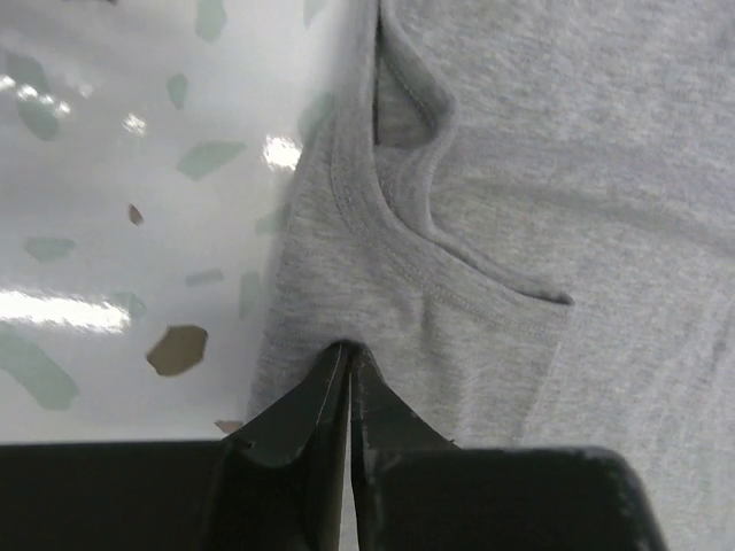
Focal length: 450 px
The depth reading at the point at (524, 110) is 145 millimeters.
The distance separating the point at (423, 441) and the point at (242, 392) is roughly 88 millimeters.
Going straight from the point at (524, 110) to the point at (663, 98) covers 62 millimeters.
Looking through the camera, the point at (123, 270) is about 125 millimeters away.
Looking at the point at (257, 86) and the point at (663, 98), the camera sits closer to the point at (257, 86).
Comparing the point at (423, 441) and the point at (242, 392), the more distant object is the point at (242, 392).
